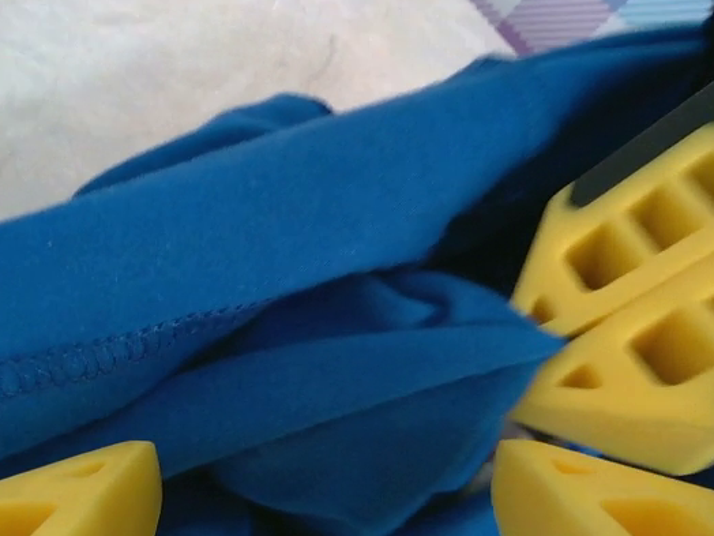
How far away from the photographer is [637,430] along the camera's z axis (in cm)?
9.2

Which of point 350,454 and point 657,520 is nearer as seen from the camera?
point 657,520

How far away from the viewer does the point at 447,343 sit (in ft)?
0.301

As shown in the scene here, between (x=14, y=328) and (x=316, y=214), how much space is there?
5.4 cm

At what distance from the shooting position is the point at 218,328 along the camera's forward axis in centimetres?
9.5

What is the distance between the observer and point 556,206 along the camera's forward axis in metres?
0.107

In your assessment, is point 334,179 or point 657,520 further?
point 334,179

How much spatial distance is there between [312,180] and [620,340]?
0.060m

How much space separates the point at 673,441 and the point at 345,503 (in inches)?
2.28

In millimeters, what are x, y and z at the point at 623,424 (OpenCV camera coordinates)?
(45, 26, 92)

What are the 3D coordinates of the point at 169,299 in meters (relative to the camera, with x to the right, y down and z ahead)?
(-0.032, 0.005, 0.090)

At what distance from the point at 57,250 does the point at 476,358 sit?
7.2 centimetres

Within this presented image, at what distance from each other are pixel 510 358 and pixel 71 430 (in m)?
0.077

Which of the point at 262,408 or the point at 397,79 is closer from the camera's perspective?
the point at 262,408

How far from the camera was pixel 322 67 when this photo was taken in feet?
1.403

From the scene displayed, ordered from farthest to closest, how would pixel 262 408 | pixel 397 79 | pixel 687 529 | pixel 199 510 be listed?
pixel 397 79 → pixel 199 510 → pixel 262 408 → pixel 687 529

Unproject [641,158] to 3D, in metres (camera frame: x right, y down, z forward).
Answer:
(0.052, -0.020, 0.101)

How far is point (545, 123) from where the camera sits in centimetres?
11.4

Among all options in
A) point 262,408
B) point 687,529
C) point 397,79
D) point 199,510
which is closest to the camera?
point 687,529

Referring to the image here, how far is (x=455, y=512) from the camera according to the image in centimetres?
12.3

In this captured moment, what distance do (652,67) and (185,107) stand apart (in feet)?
0.940

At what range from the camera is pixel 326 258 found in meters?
0.098

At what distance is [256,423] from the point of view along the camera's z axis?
0.300ft
